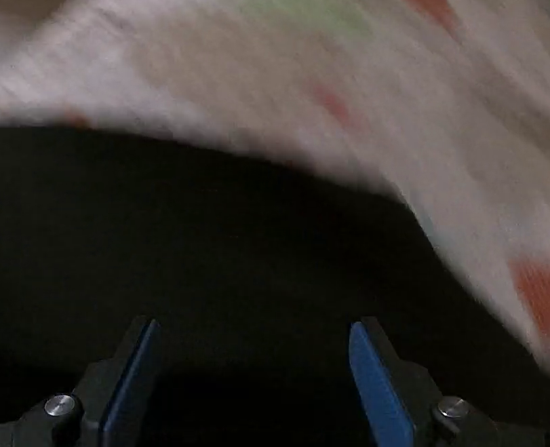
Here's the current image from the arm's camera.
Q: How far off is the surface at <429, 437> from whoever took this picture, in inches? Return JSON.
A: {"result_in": 2.8}
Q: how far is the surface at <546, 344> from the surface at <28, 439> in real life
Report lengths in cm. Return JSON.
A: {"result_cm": 27.6}
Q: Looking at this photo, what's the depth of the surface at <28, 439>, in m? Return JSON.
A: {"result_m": 0.061}
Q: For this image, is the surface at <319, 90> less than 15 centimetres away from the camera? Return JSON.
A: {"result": false}
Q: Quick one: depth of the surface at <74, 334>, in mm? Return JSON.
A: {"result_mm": 157}
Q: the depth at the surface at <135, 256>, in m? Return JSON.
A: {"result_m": 0.173}
